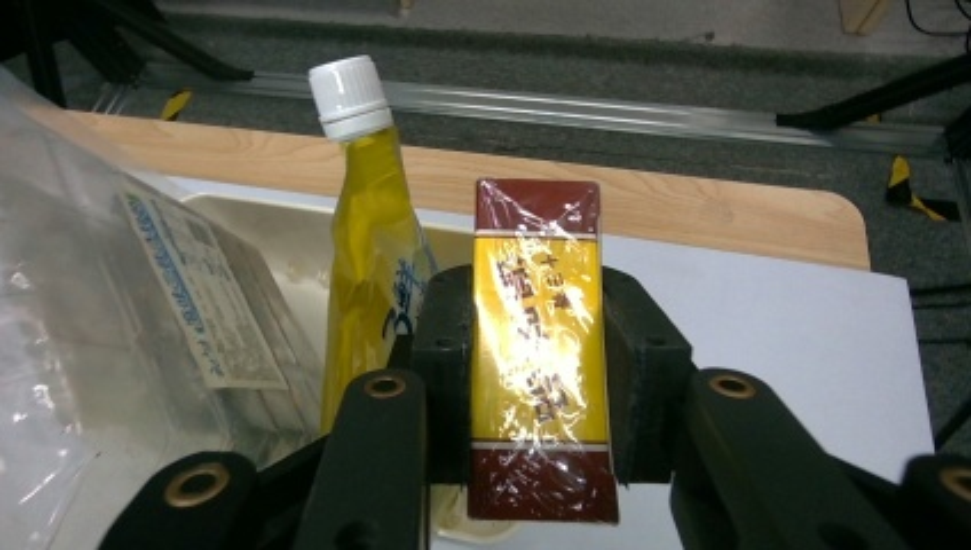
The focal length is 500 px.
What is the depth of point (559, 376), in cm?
8.9
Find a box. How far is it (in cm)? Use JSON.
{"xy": [539, 379], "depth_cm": 8.9}
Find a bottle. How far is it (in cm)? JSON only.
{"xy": [372, 264], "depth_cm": 13.3}
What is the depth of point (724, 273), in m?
0.330
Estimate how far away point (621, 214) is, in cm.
37.9
